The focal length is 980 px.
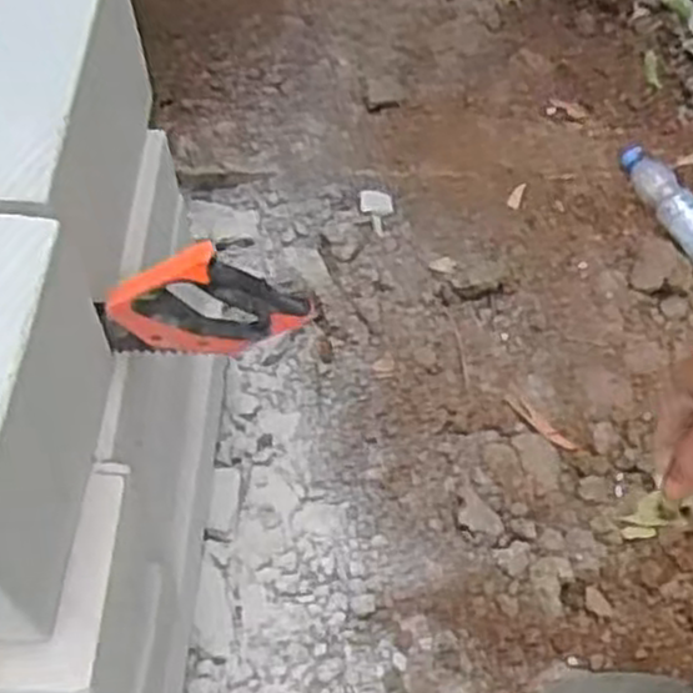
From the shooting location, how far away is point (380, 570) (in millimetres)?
1191

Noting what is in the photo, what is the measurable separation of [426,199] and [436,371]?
0.300m

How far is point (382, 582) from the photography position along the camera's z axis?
46.49 inches

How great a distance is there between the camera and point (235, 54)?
5.473 feet

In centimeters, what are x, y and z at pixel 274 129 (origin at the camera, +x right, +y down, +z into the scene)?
(-10.9, -33.5, 154.4)

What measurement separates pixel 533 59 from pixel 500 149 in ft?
0.747

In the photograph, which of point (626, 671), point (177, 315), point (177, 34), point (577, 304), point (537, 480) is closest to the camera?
point (177, 315)

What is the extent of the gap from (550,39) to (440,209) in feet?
1.459

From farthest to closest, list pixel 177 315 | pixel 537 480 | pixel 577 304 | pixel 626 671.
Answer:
1. pixel 577 304
2. pixel 537 480
3. pixel 626 671
4. pixel 177 315

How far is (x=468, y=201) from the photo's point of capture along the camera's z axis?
1518 mm

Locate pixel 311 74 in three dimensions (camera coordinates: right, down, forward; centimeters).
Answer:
(-5.5, -44.8, 164.5)

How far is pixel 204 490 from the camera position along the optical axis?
3.989 ft

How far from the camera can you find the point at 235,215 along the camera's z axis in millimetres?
1472

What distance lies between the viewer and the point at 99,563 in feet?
2.586

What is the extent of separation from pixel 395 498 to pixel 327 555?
113mm

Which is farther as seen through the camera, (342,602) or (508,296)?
(508,296)

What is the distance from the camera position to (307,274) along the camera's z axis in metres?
1.423

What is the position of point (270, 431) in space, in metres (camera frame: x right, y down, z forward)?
(-0.101, 0.115, 1.320)

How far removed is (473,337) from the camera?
1.406m

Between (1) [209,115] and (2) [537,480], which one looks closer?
(2) [537,480]

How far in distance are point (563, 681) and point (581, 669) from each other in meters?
0.025

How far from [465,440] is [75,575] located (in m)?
0.637

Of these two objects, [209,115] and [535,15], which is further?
[535,15]
